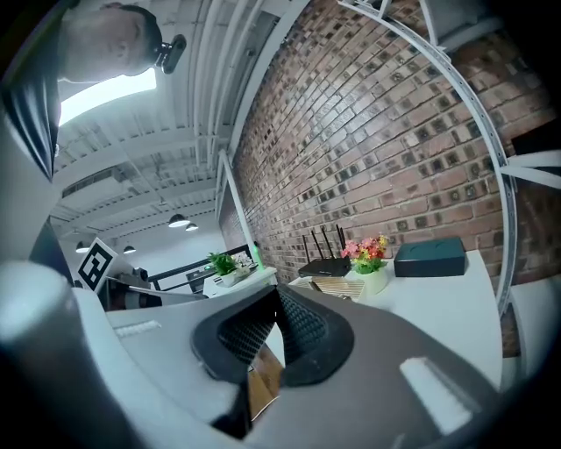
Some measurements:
Question: In this image, which is closer: the container located at 337,287 or the point at 289,181?
Answer: container located at 337,287

Question: Determine whether the point at 217,131 or the point at 221,238 is closer to the camera.
Answer: point at 217,131

Question: For this image, is the camera closer to the point at 218,183 or not, when compared with the point at 188,235? True or false?
Answer: true

Question: Is the point at 339,148 more in the foreground than the point at 281,188? True or false?
Answer: true

Question: If you measured straight from the container located at 337,287 to the point at 289,181 with a ruler, what would you get in m? Digits only.
Answer: 0.81

